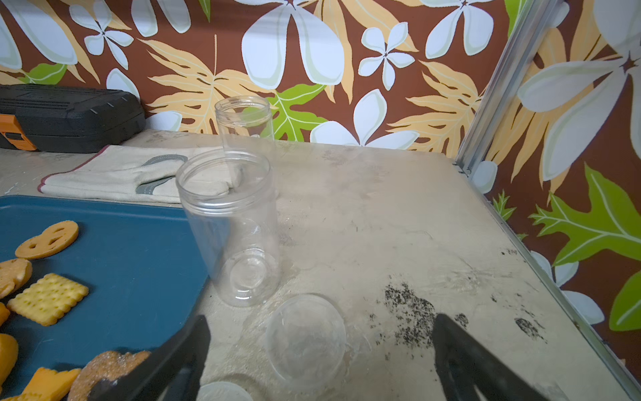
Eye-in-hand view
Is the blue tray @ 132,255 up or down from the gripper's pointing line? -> down
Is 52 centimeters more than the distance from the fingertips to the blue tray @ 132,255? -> yep
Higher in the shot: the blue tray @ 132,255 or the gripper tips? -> the blue tray @ 132,255
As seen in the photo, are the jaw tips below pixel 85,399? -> nope
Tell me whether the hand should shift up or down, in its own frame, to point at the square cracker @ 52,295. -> down
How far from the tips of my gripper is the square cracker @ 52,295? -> 0.248 meters
